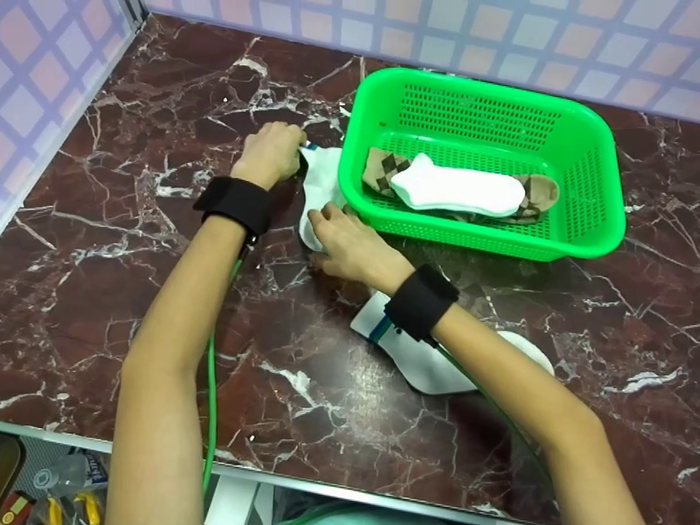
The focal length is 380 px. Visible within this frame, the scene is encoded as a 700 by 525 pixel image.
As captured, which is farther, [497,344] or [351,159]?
[351,159]

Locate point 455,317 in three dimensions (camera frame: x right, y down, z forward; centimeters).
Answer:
(10.8, 5.6, 38.4)

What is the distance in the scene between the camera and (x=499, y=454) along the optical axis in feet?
1.46

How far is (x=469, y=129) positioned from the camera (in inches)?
24.57

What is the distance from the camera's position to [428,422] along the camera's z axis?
1.487 feet

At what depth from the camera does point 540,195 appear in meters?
0.58

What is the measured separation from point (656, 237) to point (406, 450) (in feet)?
1.70

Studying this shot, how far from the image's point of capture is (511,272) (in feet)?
1.80

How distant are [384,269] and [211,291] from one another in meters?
0.17

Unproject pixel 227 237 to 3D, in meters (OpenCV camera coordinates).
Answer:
(-0.127, -0.026, 0.405)

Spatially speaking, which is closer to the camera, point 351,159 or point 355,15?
point 351,159

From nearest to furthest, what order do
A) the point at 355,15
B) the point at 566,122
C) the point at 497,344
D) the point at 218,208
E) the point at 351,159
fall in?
the point at 497,344 → the point at 218,208 → the point at 351,159 → the point at 566,122 → the point at 355,15

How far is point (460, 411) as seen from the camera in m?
0.47

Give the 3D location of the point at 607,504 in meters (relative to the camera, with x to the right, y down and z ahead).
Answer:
(0.214, 0.200, 0.303)

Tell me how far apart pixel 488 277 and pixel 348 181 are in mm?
244

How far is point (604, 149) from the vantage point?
21.05 inches

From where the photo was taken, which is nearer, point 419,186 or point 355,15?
point 419,186

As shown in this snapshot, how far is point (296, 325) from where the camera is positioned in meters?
0.50

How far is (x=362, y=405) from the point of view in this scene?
45.9 cm

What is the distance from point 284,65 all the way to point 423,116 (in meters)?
0.28

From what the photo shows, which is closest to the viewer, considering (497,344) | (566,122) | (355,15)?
(497,344)

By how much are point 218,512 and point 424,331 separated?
15.15 inches

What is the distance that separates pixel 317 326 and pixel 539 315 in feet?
1.02
